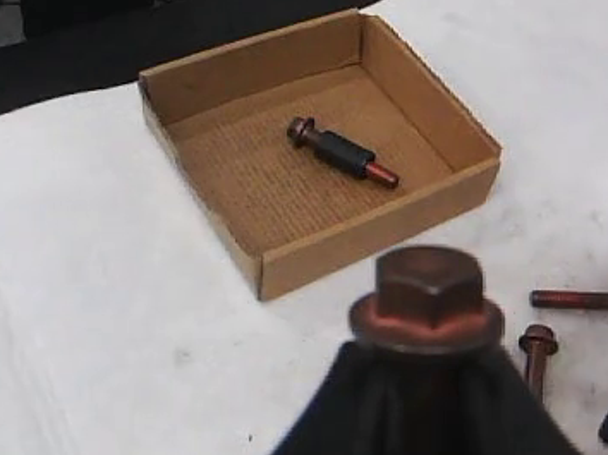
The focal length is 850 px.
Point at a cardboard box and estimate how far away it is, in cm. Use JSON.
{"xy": [294, 220], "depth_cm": 48.0}
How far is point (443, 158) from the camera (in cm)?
52.6
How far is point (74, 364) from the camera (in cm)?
40.5
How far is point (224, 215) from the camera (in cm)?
47.6
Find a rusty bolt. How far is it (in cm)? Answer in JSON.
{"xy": [428, 308], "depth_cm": 10.1}
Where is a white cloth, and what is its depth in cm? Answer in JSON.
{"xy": [72, 375], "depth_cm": 40.1}
